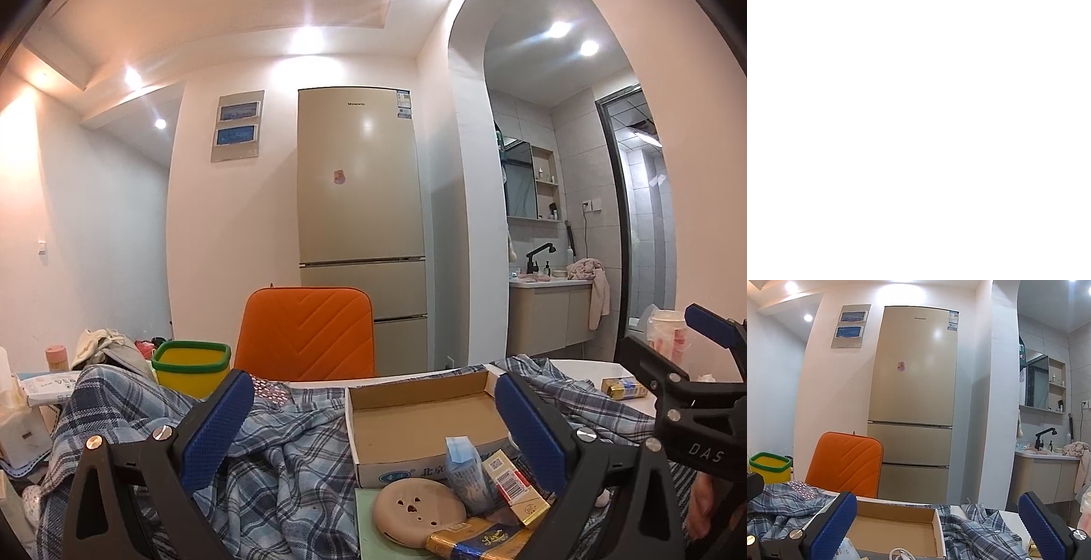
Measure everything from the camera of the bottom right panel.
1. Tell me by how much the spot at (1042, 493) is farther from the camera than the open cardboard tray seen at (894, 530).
I'd say 2.9 ft.
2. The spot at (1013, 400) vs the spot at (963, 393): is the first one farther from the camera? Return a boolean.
False
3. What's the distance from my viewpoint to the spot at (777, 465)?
Close to 1.6 ft.
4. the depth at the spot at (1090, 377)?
It's roughly 4.6 ft from the lens.
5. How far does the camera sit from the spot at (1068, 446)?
Estimated at 4.6 ft.
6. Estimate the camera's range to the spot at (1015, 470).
The spot at (1015, 470) sits about 4.5 ft away.
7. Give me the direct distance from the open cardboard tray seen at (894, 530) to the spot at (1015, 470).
About 4.2 ft apart.
